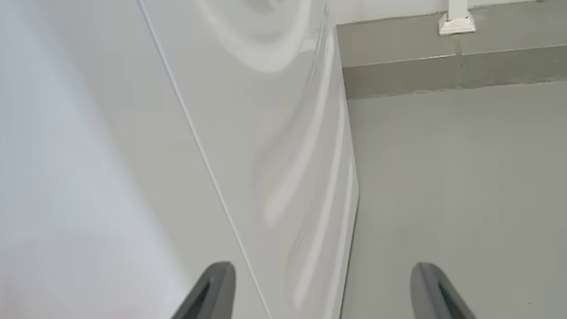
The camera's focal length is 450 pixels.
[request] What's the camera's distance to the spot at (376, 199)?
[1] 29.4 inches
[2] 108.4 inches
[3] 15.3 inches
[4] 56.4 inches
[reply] [1] 29.4 inches
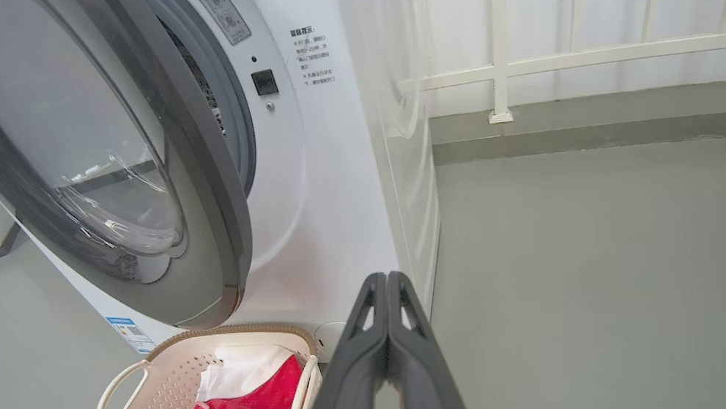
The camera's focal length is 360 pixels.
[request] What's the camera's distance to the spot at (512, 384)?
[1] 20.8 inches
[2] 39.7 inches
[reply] [1] 20.8 inches
